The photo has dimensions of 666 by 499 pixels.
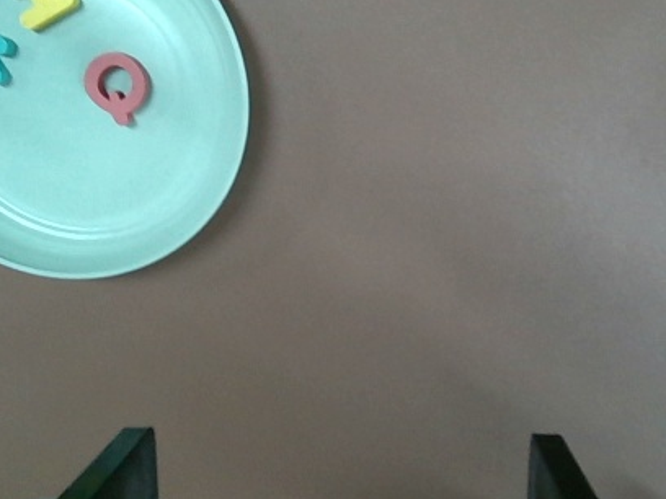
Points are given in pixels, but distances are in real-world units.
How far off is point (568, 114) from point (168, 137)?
9.04 inches

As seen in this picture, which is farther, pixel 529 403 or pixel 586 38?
pixel 529 403

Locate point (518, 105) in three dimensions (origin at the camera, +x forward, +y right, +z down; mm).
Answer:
(356, 107, -83)

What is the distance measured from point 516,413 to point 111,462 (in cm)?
33.2

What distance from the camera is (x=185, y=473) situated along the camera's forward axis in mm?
434

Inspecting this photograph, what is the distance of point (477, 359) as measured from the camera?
0.403 metres

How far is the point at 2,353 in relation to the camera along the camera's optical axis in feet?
1.352

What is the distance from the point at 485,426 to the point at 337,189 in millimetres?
188

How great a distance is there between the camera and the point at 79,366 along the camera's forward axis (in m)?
0.413

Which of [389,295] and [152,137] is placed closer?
[152,137]

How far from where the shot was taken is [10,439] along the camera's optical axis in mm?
430

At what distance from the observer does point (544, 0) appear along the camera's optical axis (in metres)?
0.338

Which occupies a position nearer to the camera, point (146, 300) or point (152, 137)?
point (152, 137)

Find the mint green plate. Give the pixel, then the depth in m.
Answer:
[69, 185], 0.372 m

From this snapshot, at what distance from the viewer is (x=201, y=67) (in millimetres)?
349

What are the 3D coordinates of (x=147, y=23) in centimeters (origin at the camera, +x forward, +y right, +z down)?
(34.5, -10.0, -12.2)

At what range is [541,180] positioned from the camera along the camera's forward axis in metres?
0.368

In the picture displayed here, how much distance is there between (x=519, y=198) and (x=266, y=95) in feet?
0.525
